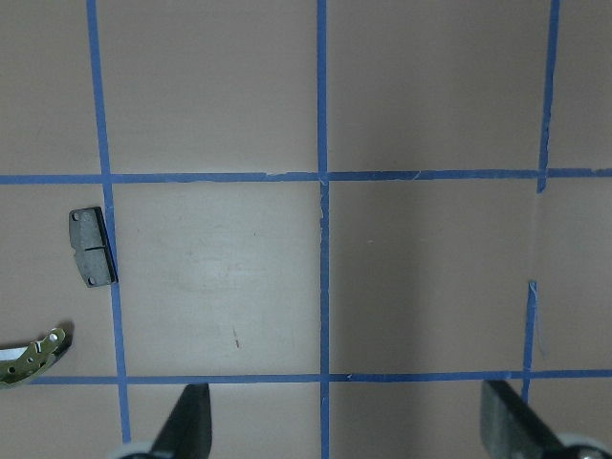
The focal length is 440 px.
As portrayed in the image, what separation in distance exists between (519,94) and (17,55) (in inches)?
21.05

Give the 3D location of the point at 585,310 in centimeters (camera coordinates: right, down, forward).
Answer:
(32.3, 9.6, 51.7)

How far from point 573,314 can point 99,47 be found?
606 millimetres

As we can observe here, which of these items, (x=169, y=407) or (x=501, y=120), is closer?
(x=501, y=120)

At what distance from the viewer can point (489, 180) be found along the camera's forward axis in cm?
49.0

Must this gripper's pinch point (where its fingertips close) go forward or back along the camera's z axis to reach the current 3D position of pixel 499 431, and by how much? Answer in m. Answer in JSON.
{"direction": "back", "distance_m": 0.029}

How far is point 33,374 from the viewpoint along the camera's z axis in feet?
1.627

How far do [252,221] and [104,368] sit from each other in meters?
0.250

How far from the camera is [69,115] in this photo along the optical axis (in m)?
0.473

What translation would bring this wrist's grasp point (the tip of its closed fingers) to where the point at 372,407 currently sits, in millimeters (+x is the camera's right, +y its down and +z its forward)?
(63, 157, 372)

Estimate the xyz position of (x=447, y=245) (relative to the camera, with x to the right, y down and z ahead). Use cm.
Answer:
(15.5, 1.9, 50.2)

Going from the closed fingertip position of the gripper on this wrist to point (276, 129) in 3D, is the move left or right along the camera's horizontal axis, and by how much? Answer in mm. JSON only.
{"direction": "left", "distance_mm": 48}

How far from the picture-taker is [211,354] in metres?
0.519

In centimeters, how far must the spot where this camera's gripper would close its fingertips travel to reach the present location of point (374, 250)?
34.8

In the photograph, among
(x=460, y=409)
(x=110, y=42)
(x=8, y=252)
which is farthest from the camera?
(x=460, y=409)

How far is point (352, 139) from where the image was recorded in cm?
48.1

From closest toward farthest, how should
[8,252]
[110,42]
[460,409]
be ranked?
1. [110,42]
2. [8,252]
3. [460,409]

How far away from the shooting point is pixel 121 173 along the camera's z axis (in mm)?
484

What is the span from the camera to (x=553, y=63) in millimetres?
471

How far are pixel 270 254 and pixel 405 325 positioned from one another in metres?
0.179

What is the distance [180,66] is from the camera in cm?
46.6

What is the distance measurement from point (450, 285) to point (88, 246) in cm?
41.0

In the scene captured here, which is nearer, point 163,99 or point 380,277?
point 163,99

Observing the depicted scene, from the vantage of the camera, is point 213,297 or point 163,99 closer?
point 163,99

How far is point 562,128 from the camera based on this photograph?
48.2 cm

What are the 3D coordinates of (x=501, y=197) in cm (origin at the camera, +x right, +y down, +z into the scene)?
(21.4, -3.5, 49.4)

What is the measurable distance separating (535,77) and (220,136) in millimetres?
345
